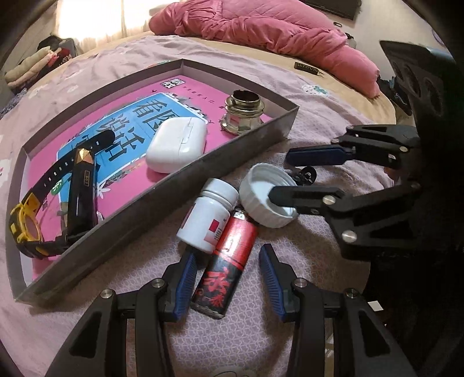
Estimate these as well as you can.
- How wide must the gripper open to fit around the red-and-black lighter at pixel 224,269? Measure in cm. Roughly is fine. Number only.
= 2
- Which of the white rounded plastic earbud case at pixel 177,146 and the pale pink patterned sheet at pixel 226,342 is at the greater distance from the camera?
= white rounded plastic earbud case
- What's the camera's distance to the red-and-black lighter at pixel 224,269? Measure in cm. Roughly is fine. Number only.
= 10
- What is the distance between the camera and the shallow grey cardboard box at pixel 174,185? Measure in cm. Roughly is fine. Number only.
= 10
